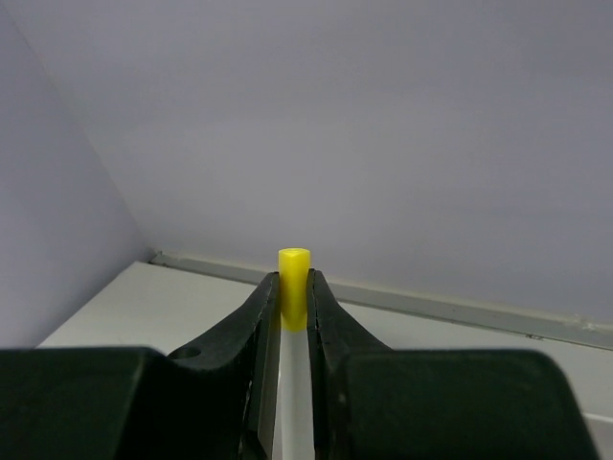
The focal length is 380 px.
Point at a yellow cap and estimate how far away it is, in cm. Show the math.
Pixel: (294, 259)
Edges: (294, 248), (294, 331)
Size in the image = 331 - 248 = 83 px
Actual size ~ 3.1 cm
Distance = focal length * actual size / size in the image = 380 * 3.1 / 83 = 14.2 cm
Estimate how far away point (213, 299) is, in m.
0.494
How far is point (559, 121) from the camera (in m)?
0.265
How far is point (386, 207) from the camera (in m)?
0.379
